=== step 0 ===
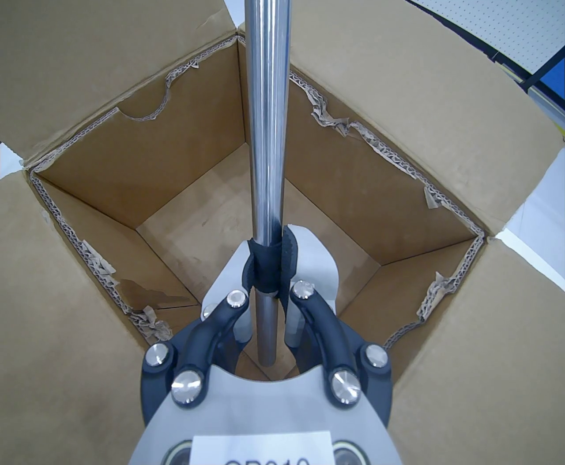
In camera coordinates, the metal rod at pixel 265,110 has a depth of 8.1 cm.
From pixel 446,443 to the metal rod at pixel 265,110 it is 21.6 cm.
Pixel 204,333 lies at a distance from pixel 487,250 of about 20.6 cm.
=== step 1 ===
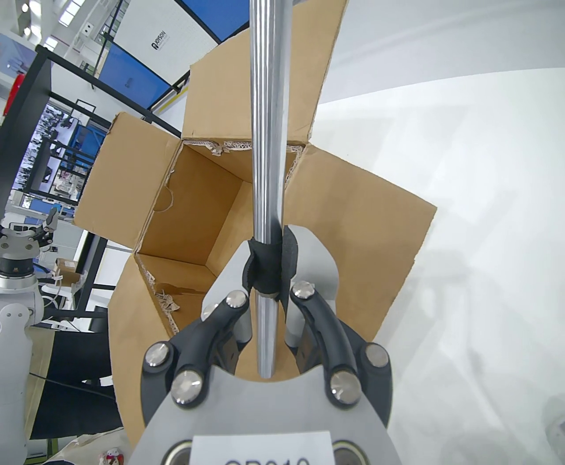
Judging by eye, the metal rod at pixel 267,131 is 8.8 cm from the camera.
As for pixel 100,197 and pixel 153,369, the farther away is pixel 100,197.
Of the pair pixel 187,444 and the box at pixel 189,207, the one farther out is the box at pixel 189,207.
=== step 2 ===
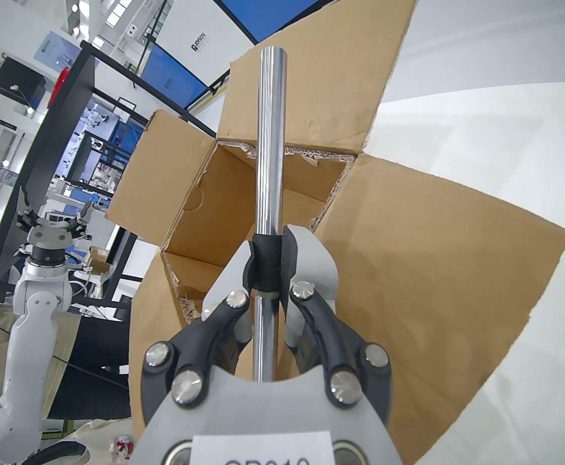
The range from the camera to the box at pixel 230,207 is 40.8 cm.
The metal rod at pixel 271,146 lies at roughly 11.2 cm from the camera.
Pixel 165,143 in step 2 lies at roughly 37.3 cm from the camera.
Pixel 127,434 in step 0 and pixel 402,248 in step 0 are 28.2 cm apart.
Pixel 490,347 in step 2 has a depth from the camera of 10.4 cm.
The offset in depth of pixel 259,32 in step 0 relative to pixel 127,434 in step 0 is -4.3 cm.
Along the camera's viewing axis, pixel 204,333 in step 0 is 7.0 cm out.
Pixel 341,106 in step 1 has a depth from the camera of 37.7 cm.
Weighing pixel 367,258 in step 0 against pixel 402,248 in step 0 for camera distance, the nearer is pixel 402,248 in step 0.
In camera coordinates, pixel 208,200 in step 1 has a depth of 44.0 cm.
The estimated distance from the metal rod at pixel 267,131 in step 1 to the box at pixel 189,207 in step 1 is 37.1 cm.
